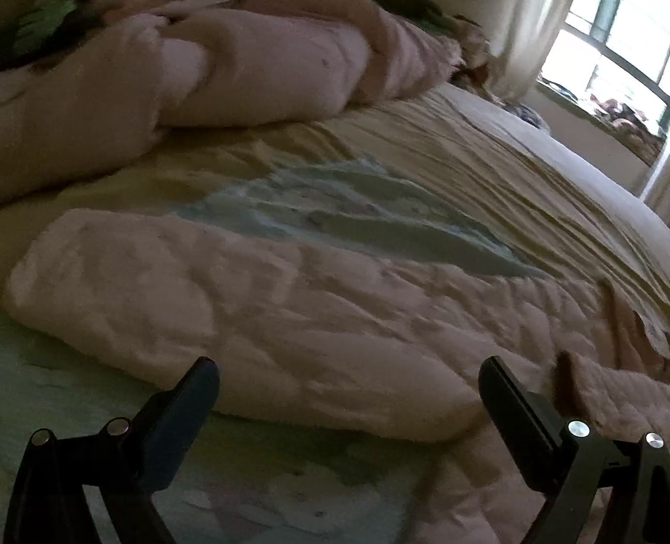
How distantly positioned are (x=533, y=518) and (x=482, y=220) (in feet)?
1.254

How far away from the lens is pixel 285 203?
0.366 metres

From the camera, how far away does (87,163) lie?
31.8 cm

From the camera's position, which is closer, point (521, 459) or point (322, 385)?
point (521, 459)

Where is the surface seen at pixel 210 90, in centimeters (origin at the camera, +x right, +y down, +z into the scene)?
(-18.2, -26.2, 38.4)

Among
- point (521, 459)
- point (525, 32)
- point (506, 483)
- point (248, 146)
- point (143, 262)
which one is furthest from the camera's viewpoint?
point (525, 32)

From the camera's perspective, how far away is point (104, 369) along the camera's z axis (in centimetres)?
17.9

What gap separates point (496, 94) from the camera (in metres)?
1.793

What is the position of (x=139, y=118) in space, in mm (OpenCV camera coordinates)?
(-259, -201, 326)

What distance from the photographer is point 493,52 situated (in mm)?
1666

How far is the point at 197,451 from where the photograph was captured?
0.160 meters

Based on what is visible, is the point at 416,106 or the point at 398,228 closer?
the point at 398,228

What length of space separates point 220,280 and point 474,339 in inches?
7.84

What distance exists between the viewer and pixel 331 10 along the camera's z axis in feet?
1.661

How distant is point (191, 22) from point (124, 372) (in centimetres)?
48.3

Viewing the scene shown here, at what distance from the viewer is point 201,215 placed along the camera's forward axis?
0.325 meters

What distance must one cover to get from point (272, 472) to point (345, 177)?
366mm

